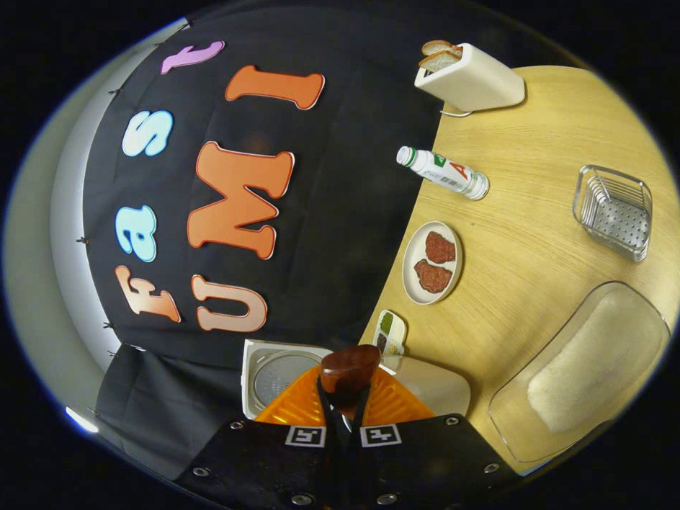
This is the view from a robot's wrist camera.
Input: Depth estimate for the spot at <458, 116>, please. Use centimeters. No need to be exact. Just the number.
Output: 45
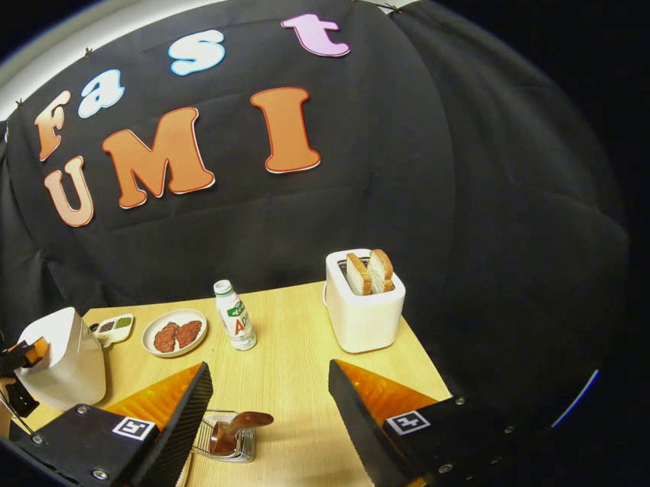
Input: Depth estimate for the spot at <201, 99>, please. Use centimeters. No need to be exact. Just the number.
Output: 53
